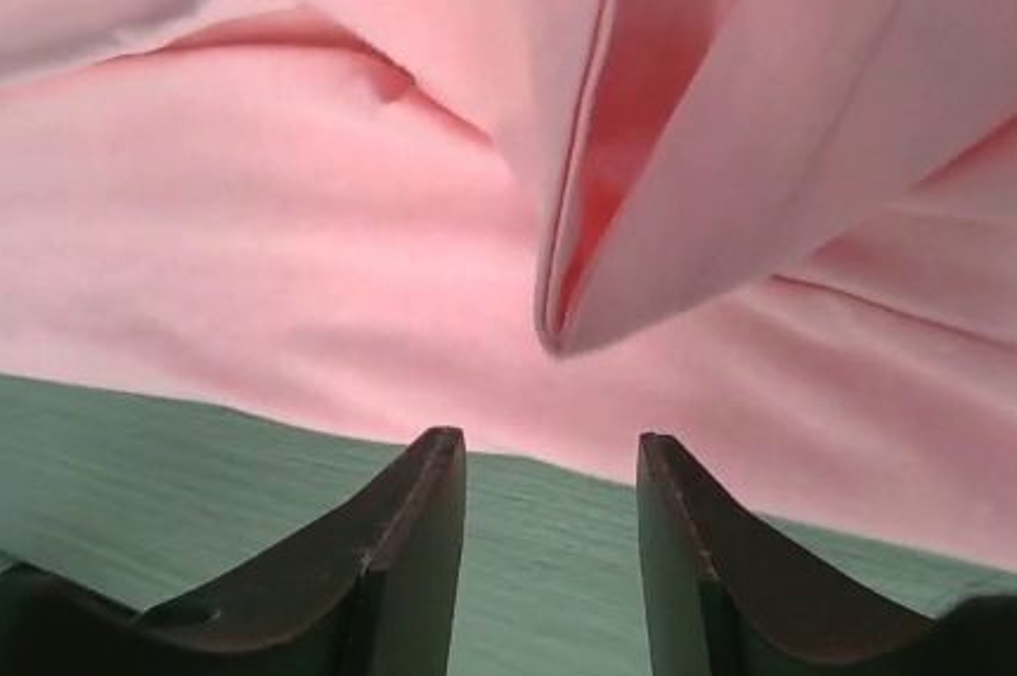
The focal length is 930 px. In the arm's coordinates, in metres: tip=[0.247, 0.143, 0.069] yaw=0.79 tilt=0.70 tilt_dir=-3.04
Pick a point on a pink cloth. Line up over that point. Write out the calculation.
Pink cloth: at (862, 105)
Where the gripper would land: (700, 317)
Error right in the picture: about 0.031 m
Error up in the picture: about 0.050 m
Picture right, in the arm's axes = (cos(yaw), sin(yaw)) = (cos(0.79), sin(0.79)) = (0.704, 0.710)
Picture up, in the arm's axes = (-sin(yaw), cos(yaw)) = (-0.710, 0.704)
Move = error right * picture right + error up * picture up = 0.031 * (0.704, 0.710) + 0.050 * (-0.710, 0.704) = (-0.014, 0.057) m
Goal = tip + move = (0.247, 0.143) + (-0.014, 0.057) = (0.233, 0.200) m
Length of the move = sqrt((-0.014)^2 + 0.057^2) = 0.059 m
Already lined up (within 0.02 m)? 0.059 >= 0.02, so no
